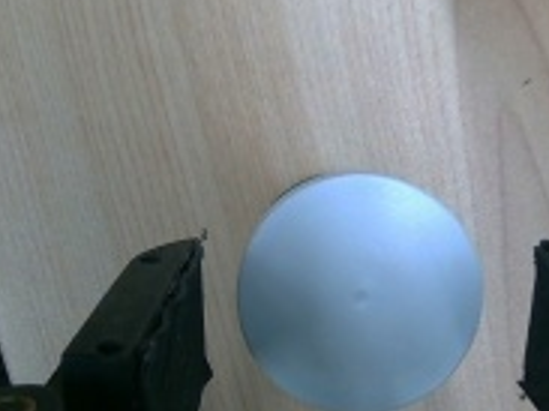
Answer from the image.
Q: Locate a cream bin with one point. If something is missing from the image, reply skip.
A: skip
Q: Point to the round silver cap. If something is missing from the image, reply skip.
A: 361,292
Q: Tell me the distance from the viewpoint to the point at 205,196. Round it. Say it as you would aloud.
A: six inches
